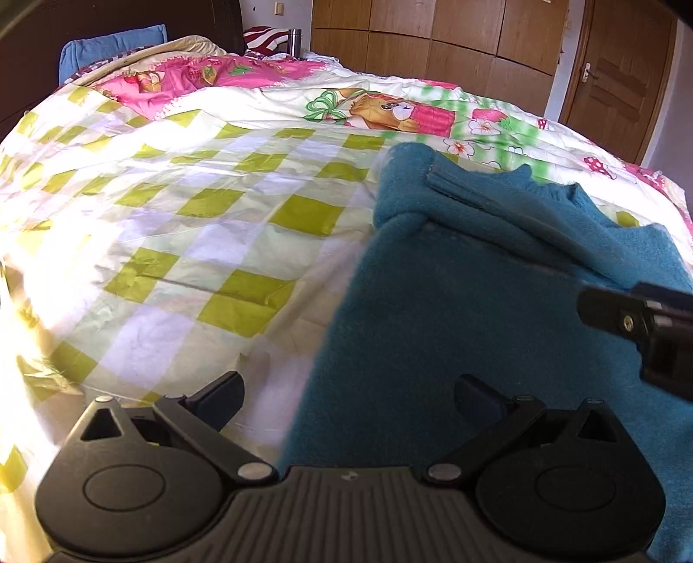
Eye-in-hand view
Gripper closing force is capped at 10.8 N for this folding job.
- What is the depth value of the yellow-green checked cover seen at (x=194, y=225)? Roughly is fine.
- The yellow-green checked cover seen at (x=194, y=225) lies at roughly 266mm from the camera.
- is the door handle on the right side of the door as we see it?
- No, the handle is on the left side of the door as seen here.
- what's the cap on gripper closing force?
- The closing force is capped at 10.8 N.
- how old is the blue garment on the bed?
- Can't tell its age from a photo.
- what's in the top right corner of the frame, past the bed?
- a brown wooden door
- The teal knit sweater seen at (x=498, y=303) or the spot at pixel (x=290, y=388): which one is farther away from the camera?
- Measured from the camera, the farther of the teal knit sweater seen at (x=498, y=303) and the spot at pixel (x=290, y=388) is the teal knit sweater seen at (x=498, y=303).
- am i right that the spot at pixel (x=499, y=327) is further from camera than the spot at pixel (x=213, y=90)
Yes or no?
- No.
